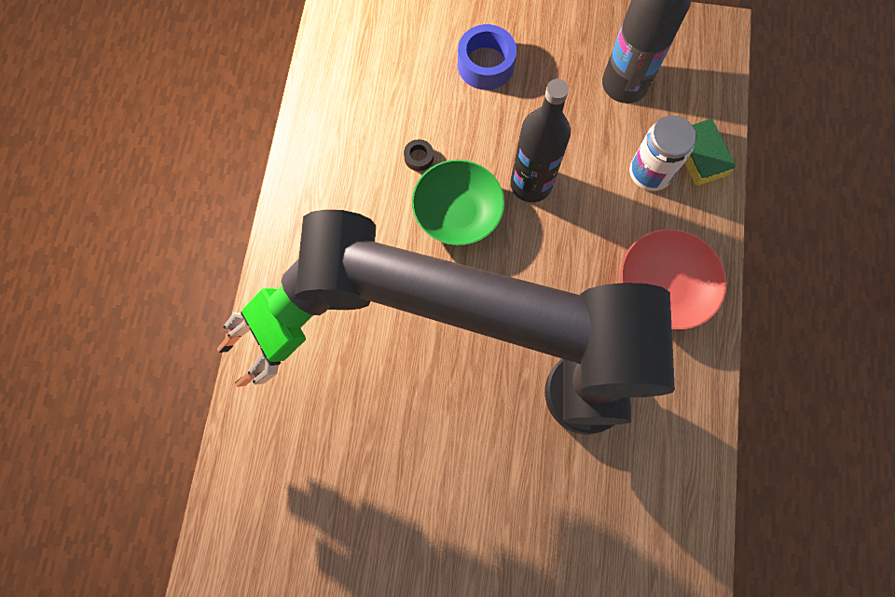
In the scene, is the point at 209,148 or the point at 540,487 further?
the point at 209,148

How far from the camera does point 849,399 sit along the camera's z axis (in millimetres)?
2076

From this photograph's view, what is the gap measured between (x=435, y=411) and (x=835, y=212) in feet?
5.58

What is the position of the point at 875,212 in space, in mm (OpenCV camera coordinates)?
(1340, -270, 2239)

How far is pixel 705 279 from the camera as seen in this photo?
1.21 m

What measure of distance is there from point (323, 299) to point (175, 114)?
1652 millimetres

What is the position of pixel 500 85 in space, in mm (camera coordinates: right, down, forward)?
(97, -393, 1322)

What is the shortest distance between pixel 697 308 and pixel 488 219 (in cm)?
38.1

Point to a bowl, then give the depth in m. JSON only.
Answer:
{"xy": [458, 201], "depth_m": 1.258}

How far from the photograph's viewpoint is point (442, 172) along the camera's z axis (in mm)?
1247

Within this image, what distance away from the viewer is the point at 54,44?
93.83 inches

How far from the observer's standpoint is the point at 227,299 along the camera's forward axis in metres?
2.14

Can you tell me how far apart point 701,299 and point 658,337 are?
0.49 metres

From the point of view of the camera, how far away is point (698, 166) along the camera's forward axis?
4.084 feet

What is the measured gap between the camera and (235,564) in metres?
1.09

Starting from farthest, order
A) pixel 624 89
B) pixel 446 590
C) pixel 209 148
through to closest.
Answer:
pixel 209 148 → pixel 624 89 → pixel 446 590

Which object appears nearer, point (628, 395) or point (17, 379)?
point (628, 395)

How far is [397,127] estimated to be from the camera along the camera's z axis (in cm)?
130.2
